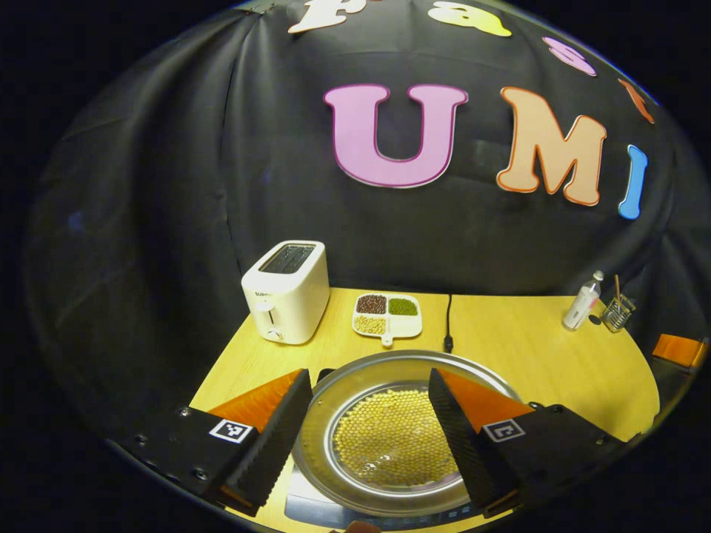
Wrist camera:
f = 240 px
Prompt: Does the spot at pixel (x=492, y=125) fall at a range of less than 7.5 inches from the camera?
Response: Nope.

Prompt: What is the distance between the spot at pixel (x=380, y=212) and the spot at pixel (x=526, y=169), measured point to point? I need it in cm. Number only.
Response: 35.8

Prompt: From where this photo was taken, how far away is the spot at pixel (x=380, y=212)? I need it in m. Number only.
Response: 0.517

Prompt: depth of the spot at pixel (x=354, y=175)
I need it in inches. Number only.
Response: 18.9

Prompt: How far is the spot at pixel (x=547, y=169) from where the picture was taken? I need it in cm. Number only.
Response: 35.0

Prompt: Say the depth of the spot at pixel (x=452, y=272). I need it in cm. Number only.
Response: 56.3

